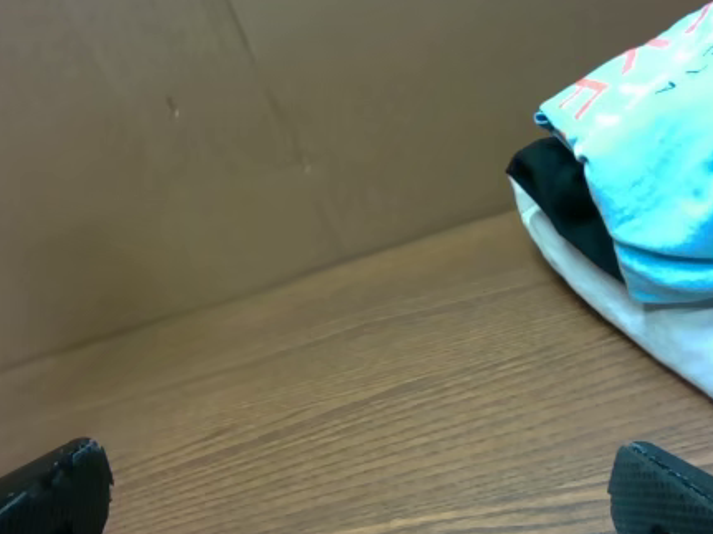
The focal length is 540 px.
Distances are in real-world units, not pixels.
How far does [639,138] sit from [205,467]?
1.216 feet

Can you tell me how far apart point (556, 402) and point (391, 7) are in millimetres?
386

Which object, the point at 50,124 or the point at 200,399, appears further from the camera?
the point at 50,124

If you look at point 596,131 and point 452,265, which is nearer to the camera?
point 596,131

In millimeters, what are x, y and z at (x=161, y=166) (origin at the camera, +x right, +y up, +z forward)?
(-215, 111, 594)

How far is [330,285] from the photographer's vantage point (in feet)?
2.019

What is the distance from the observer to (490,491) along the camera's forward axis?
0.299 m

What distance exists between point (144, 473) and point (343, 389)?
17.4cm

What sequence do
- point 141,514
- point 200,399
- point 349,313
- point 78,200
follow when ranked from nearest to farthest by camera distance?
point 141,514
point 200,399
point 349,313
point 78,200

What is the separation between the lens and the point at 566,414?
326mm

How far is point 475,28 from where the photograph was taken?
1.699ft

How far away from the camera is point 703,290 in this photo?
10.93 inches

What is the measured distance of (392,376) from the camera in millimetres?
423

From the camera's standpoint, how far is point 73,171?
601 mm

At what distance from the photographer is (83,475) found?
0.087 m

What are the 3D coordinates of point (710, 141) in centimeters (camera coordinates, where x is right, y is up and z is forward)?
(17.6, 6.2, 26.4)

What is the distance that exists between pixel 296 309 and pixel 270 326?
1.35 inches

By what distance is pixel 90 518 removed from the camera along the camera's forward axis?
0.089m

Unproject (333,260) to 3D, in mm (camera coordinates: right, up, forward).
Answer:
(-28, 8, 652)

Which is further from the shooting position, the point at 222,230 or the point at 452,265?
the point at 222,230

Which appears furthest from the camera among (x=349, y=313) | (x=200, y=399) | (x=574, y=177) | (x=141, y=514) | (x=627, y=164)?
(x=349, y=313)

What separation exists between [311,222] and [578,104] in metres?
0.338

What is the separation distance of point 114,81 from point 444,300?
0.398m
